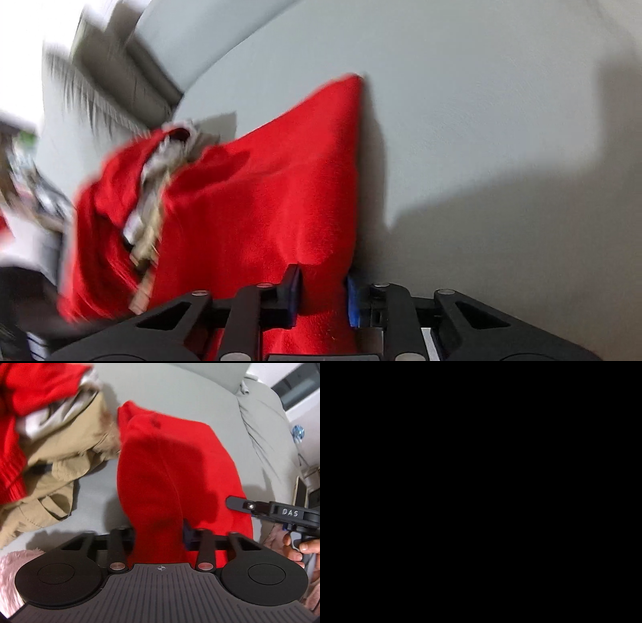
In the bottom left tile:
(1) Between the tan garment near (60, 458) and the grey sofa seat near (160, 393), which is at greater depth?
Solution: the grey sofa seat
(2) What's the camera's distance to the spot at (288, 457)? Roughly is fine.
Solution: 38 cm
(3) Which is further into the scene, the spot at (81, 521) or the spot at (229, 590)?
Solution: the spot at (81, 521)
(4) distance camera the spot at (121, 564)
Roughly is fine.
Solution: 6 cm
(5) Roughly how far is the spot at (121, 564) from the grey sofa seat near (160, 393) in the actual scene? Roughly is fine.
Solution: 36 cm
